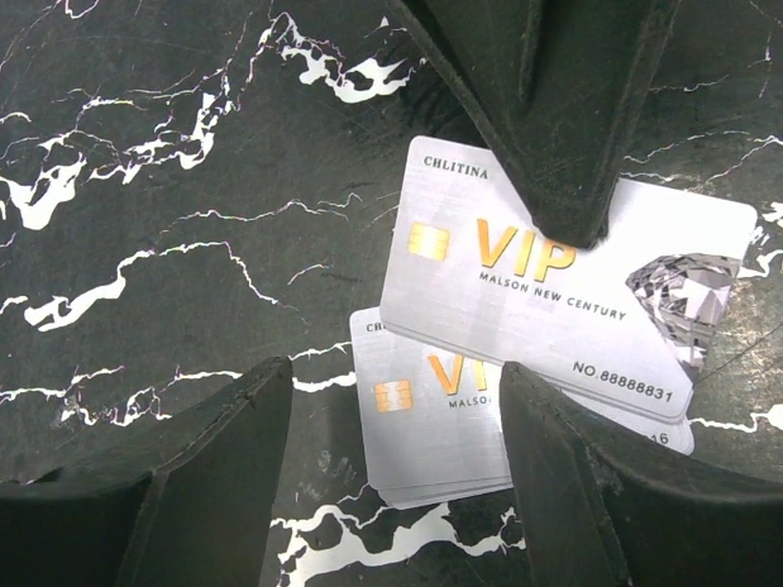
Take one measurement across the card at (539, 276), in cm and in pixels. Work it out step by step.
Physical size ≈ 8.7 cm
Opposite edges: (392, 245), (721, 316)
Size in the image = √((721 − 392)² + (316 − 245)²) = 337 px
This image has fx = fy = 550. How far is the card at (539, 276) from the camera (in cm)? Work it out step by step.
Depth = focal length × physical size ÷ size in the image = 550 × 8.7 ÷ 337 = 14.2 cm
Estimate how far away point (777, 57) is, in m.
0.15
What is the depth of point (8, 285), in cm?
23.1
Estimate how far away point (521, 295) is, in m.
0.14
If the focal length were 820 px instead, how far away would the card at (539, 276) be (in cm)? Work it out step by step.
Depth = focal length × physical size ÷ size in the image = 820 × 8.7 ÷ 337 = 21.2 cm
